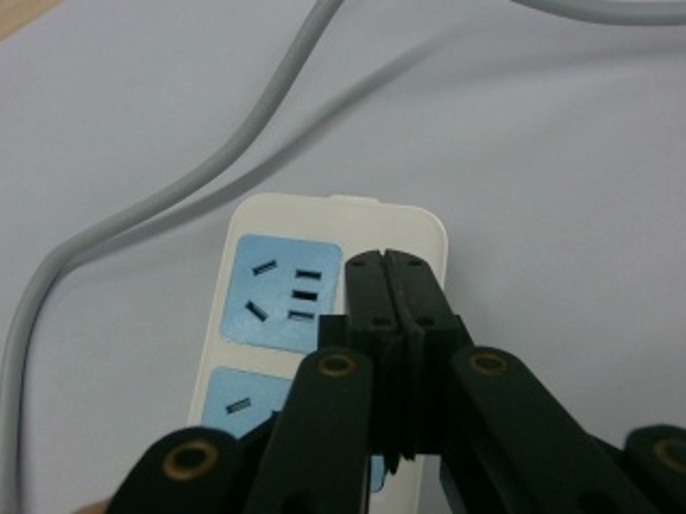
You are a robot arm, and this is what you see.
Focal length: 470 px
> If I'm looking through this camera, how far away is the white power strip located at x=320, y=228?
5.8 in
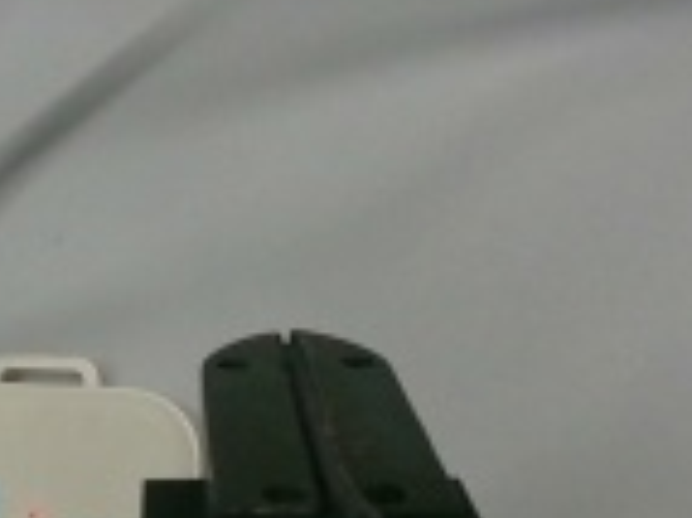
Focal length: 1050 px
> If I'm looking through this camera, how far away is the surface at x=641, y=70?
7.7 in
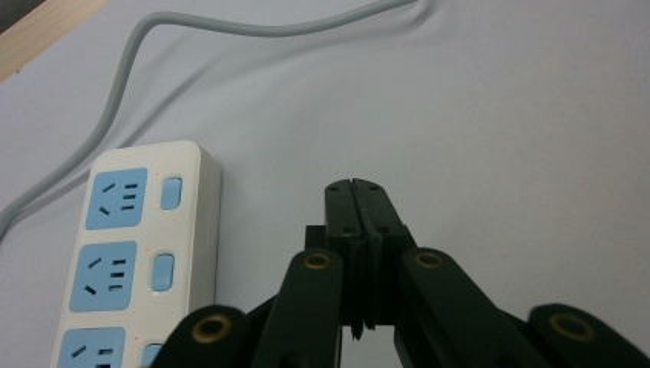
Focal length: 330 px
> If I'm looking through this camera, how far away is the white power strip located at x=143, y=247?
6.8 in
